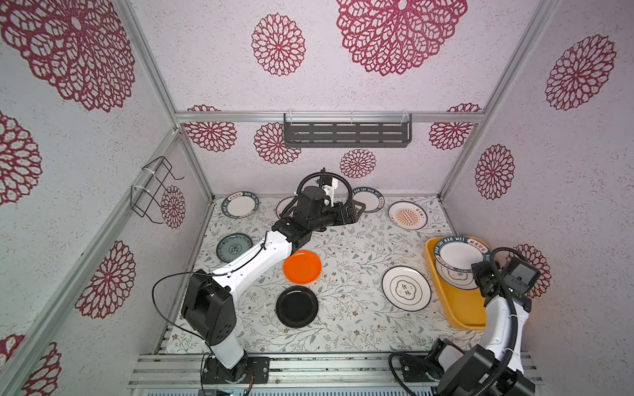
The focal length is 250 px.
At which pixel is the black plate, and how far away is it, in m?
(297, 306), 0.876 m
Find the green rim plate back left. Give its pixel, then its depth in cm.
(236, 205), 120.6 cm
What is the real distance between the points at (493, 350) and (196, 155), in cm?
119.0
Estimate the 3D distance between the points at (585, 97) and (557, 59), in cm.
15.9
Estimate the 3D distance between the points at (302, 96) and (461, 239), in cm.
79.6
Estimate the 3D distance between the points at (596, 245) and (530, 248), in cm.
19.1
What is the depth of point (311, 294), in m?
0.892
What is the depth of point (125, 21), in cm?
71.4
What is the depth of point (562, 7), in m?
0.684
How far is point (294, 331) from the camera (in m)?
0.833
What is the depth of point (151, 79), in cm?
82.5
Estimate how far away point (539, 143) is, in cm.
74.9
